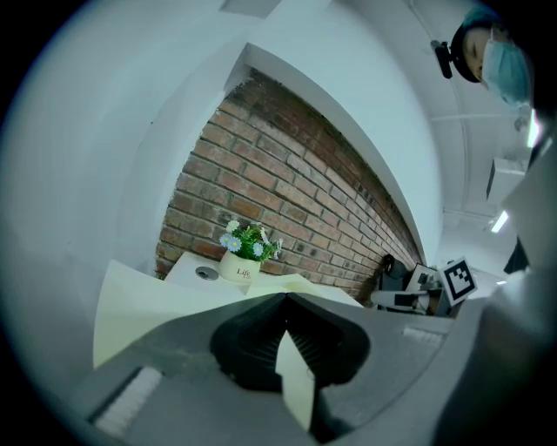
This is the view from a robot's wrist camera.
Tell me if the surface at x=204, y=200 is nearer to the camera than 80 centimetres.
yes
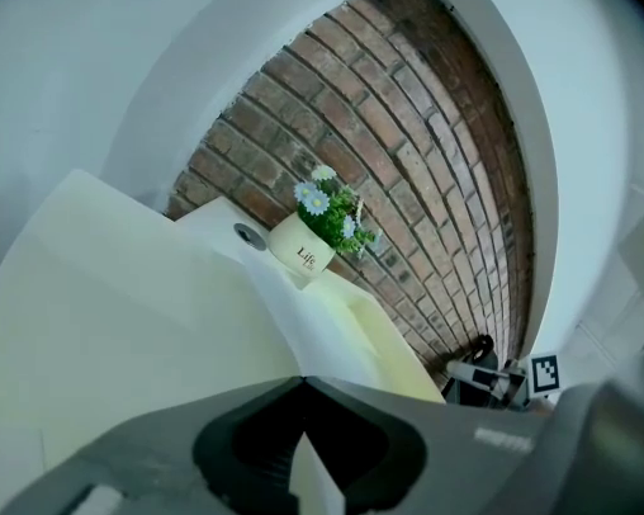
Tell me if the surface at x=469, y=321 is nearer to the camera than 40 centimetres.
no
